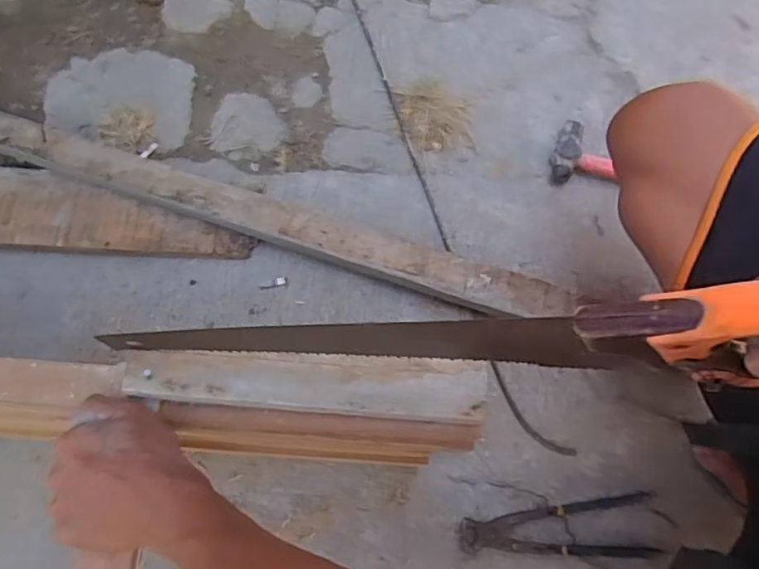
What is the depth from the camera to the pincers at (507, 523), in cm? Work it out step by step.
Edges: (458, 526), (653, 495)
True span across the view ≈ 22.5 cm
Apparent span = √((653 − 458)² + (526 − 495)²) = 197 px
Focal length ≈ 580 px
Distance = focal length × true span ÷ apparent span = 580 × 22.5 ÷ 197 = 66.2 cm
